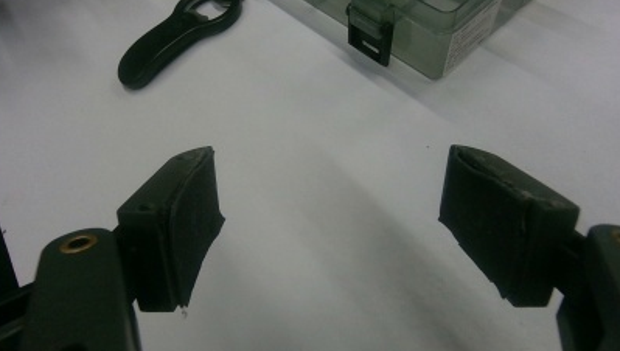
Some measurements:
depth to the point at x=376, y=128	6.4 inches
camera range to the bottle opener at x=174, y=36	8.2 inches
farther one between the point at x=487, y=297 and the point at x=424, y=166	the point at x=424, y=166
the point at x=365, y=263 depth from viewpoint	5.3 inches
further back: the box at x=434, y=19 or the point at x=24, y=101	the point at x=24, y=101
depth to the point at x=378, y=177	5.9 inches
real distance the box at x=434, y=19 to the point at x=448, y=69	1.3 inches
